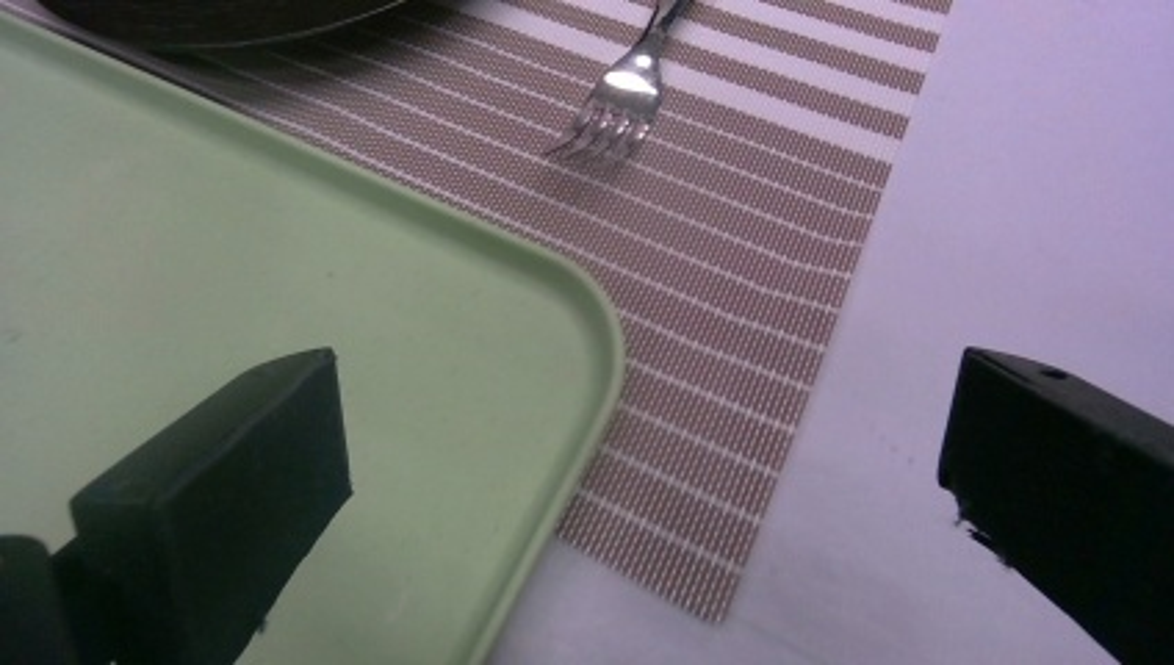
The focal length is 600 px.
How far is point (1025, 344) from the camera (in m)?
0.167
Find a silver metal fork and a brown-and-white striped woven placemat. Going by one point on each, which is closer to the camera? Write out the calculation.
Silver metal fork: at (618, 106), depth ≈ 20.5 cm
Brown-and-white striped woven placemat: at (748, 278), depth ≈ 17.8 cm
Depths: 17.8 < 20.5
Closer: brown-and-white striped woven placemat
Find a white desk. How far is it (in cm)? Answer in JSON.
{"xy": [1023, 178], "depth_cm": 19.1}
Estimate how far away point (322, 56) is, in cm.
21.8
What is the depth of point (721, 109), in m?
0.205
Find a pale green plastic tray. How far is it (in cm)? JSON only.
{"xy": [278, 320], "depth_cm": 17.3}
